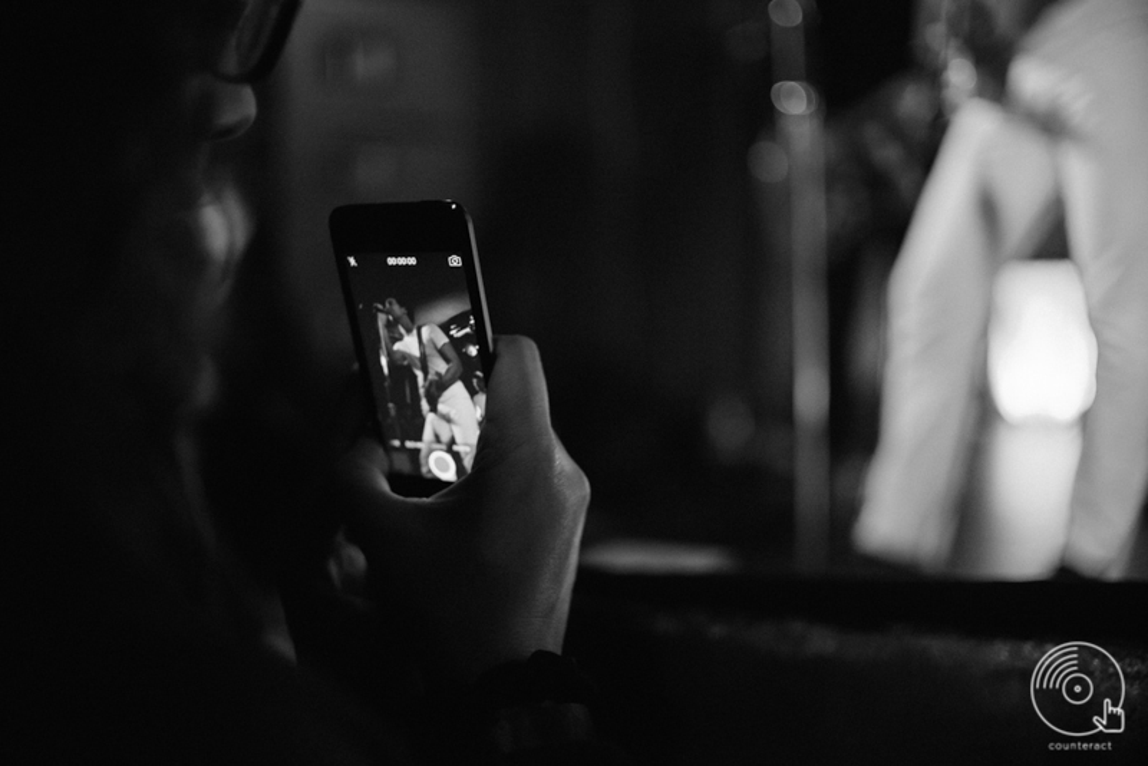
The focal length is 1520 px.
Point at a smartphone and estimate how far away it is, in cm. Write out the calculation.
Location: (418, 334)
Opposite edges: (398, 202), (438, 489)
Apparent size = √((438 − 398)² + (489 − 202)²) = 290 px
Actual size ≈ 11.3 cm
Distance from the camera = focal length × actual size / apparent size = 1520 × 11.3 / 290 = 59.2 cm
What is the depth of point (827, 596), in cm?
57.8
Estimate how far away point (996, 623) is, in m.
0.55
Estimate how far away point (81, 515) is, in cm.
45.0
